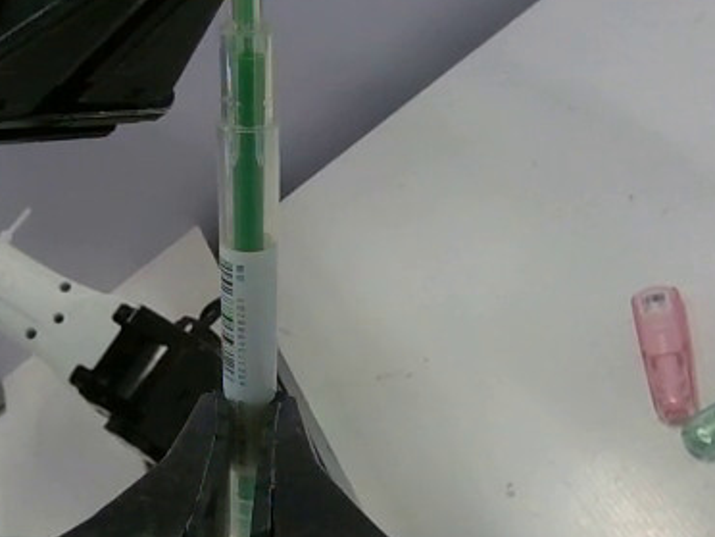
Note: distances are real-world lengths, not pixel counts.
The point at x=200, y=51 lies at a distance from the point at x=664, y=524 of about 53.2 cm.
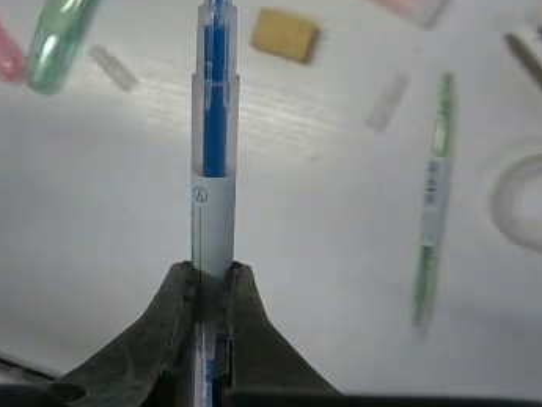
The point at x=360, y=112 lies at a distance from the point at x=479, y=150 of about 6.6 cm.
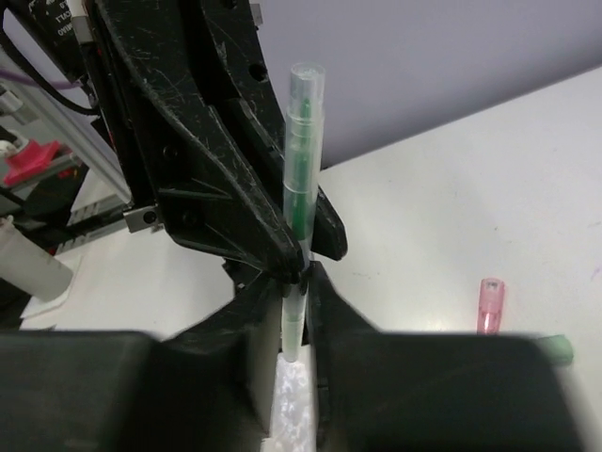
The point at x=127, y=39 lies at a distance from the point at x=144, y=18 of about 1.1 cm.
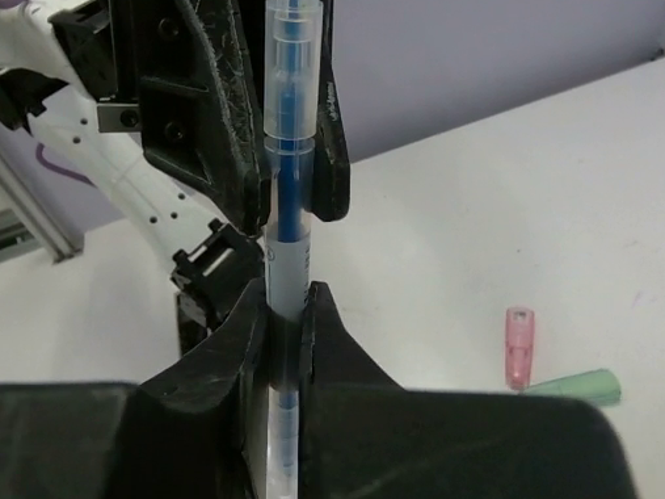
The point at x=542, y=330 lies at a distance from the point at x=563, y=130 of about 34.3 cm.
